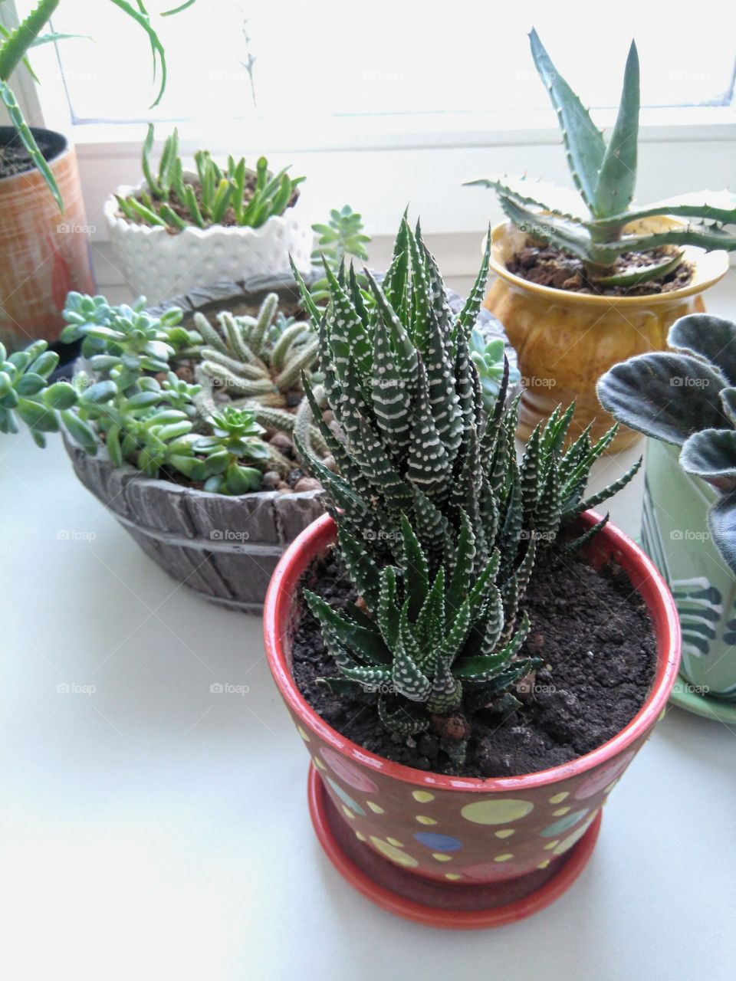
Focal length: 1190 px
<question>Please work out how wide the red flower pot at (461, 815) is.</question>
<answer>Approximately 11.9 centimeters</answer>
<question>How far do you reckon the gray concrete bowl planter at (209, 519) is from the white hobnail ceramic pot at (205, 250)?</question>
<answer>Approximately 21.9 centimeters</answer>
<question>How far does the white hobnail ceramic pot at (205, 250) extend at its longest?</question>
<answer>Approximately 11.4 centimeters</answer>
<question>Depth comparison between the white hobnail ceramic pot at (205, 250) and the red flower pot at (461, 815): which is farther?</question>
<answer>The white hobnail ceramic pot</answer>
